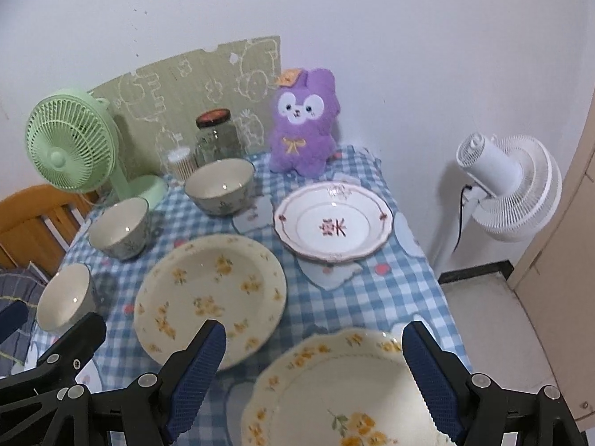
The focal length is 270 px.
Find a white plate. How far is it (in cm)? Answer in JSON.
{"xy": [333, 223], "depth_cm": 43.4}
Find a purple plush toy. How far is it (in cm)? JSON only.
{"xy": [306, 108], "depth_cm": 46.3}
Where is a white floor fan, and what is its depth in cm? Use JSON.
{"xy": [513, 196], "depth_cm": 50.6}
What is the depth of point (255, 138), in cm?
58.4
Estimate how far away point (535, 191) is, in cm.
44.8
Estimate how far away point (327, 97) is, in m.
0.46
